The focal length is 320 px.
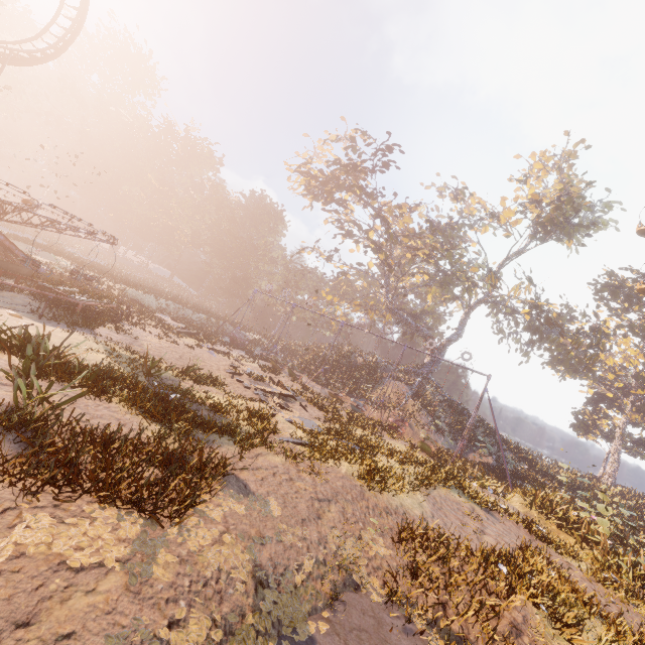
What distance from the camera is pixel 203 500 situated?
17.8 feet

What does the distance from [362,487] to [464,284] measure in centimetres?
3349

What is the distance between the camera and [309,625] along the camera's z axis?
15.6 ft

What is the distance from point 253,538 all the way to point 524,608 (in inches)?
229

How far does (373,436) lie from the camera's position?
18.3 metres

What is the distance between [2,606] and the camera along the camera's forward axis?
2955mm

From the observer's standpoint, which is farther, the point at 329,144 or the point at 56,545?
the point at 329,144

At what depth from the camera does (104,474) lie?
5238mm

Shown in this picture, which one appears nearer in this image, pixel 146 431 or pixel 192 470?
pixel 192 470

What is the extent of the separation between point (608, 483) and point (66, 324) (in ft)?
190

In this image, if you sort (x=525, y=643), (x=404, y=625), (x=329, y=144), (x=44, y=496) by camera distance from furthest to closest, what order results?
(x=329, y=144)
(x=525, y=643)
(x=404, y=625)
(x=44, y=496)

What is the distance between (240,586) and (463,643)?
4.24 metres

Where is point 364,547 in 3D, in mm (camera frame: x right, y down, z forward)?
(921, 4963, 7105)

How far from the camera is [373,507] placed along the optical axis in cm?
860

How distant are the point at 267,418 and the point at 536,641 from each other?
27.8ft

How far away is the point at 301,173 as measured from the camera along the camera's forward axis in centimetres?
3806

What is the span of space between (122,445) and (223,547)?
8.03 feet

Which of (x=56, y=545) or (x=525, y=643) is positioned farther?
(x=525, y=643)

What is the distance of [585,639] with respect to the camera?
6.56m

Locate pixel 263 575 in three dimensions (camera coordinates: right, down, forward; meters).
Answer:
(-0.88, 3.79, 4.82)

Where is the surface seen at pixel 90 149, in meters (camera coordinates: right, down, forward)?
(-42.72, -31.79, 59.31)

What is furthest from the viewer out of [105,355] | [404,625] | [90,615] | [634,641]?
[105,355]

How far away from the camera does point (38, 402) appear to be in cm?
627
